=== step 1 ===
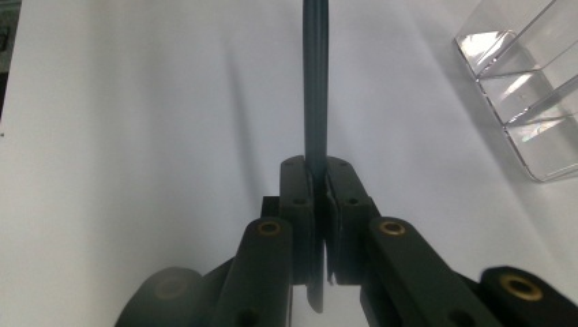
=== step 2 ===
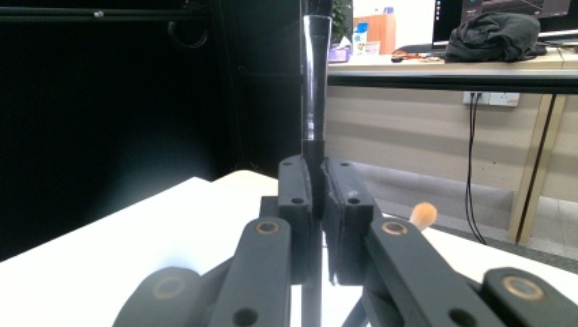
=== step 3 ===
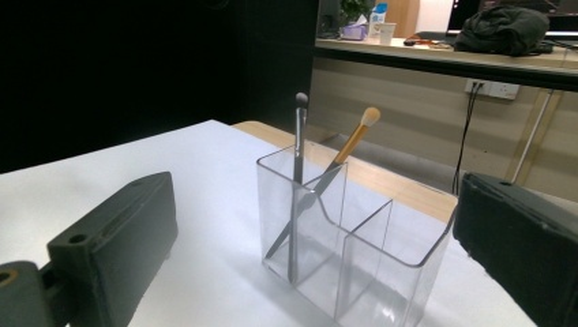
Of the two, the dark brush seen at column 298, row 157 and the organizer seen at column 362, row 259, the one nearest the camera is the organizer.
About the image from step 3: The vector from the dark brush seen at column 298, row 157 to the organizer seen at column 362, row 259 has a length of 9.8 centimeters.
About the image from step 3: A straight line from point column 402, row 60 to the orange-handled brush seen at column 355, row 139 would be 92.3 centimeters long.
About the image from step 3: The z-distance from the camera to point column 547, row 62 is 100.9 centimeters.
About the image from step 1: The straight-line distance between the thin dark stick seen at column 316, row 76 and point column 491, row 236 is 16.0 centimeters.
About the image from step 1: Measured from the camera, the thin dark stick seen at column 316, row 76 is 7.8 centimeters away.
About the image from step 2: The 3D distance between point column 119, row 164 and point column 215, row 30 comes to 71.7 centimeters.
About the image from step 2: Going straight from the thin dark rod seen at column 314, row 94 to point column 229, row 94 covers 138.9 centimeters.
